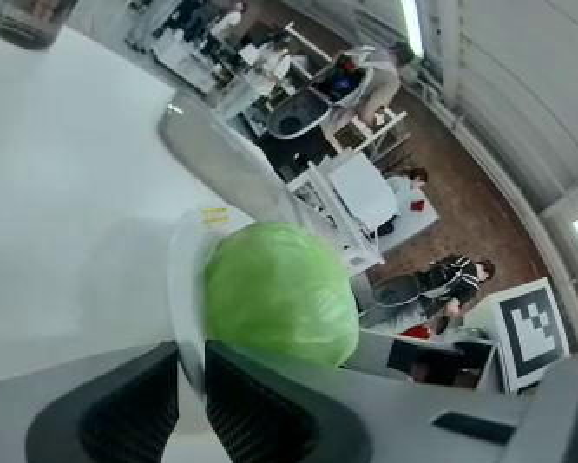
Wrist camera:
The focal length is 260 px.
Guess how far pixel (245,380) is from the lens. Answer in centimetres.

8.8 centimetres

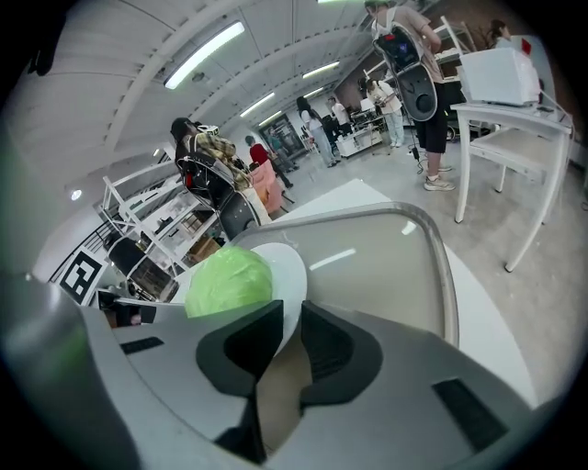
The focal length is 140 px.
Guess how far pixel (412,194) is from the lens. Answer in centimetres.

118.4 centimetres

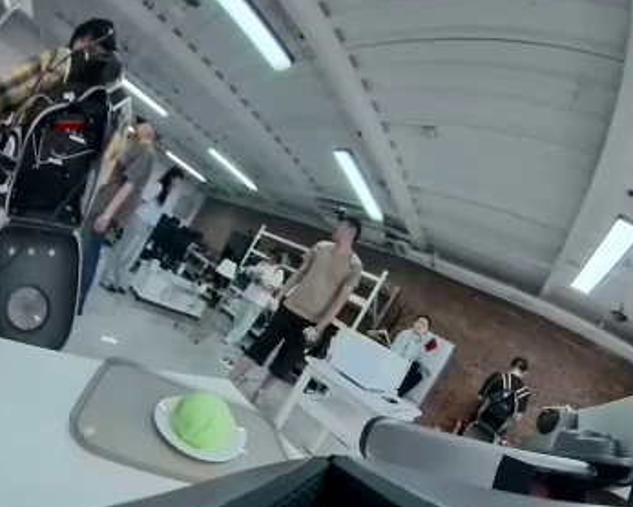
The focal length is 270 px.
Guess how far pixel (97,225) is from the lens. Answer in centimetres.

176.8 centimetres

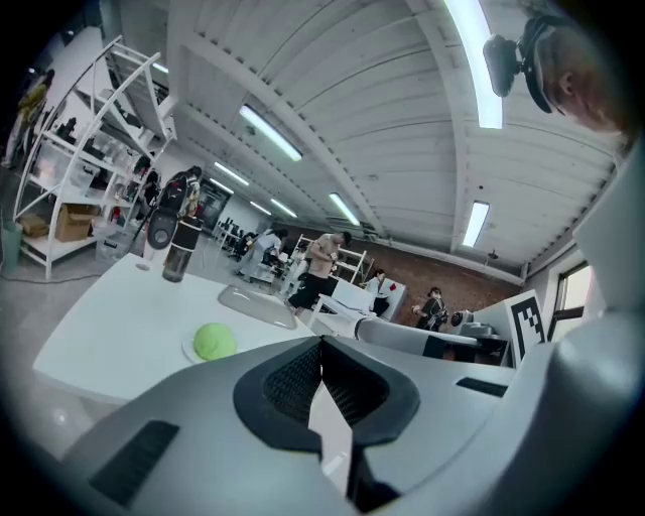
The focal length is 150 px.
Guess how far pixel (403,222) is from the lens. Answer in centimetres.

344.8 centimetres

